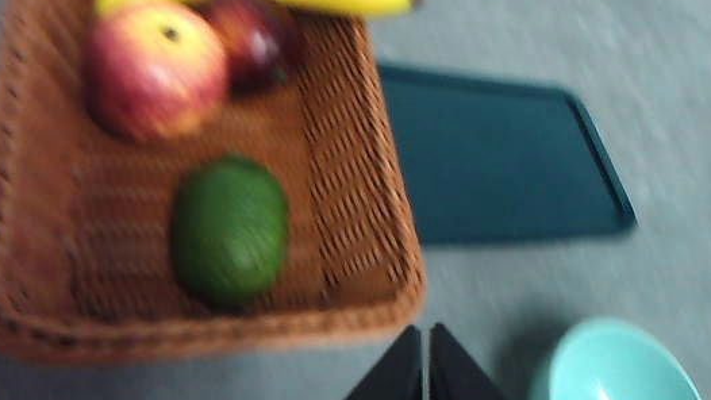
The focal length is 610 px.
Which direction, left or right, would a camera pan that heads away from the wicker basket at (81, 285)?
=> right
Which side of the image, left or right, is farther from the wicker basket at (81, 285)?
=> right
